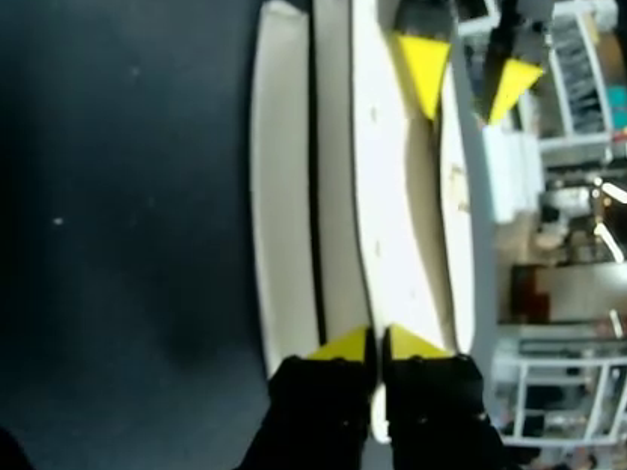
> camera to the point at <177, 273> longer than camera to the point at <585, 372>?
[a] No
[b] Yes
a
> So how far away from us is the point at <211, 386> in this picture?
[a] 11.3 cm
[b] 7.5 cm
a
> Which is the more faraway one, the point at <112, 128> or the point at <519, 433>?
[a] the point at <112, 128>
[b] the point at <519, 433>
b
> Relative to the camera, is the point at <502, 410> nearer than the point at <278, 121>?
[a] Yes
[b] No
b
> What's the spatial distance between the point at <211, 386> and the point at <585, 372>?
[a] 3451.4 cm
[b] 368.6 cm
[c] 776.9 cm
[d] 1637.5 cm
b
> Estimate the distance that separates the point at <112, 128> and the point at <502, 410>.
[a] 242.9 cm
[b] 352.5 cm
[c] 115.4 cm
[d] 167.5 cm
b
